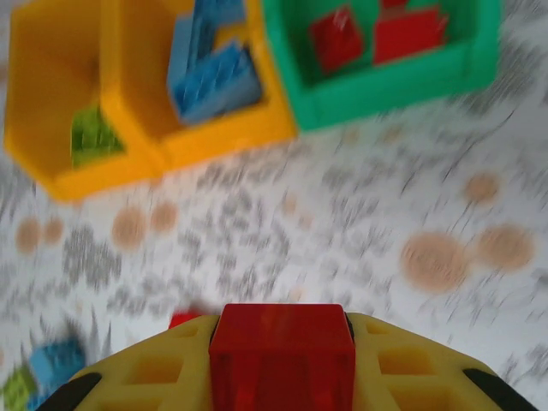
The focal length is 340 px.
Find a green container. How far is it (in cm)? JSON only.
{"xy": [364, 89], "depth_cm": 20.7}
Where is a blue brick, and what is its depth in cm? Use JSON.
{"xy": [56, 361], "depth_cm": 28.7}
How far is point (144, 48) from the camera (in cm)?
27.0
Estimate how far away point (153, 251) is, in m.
0.299
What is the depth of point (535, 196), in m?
0.199
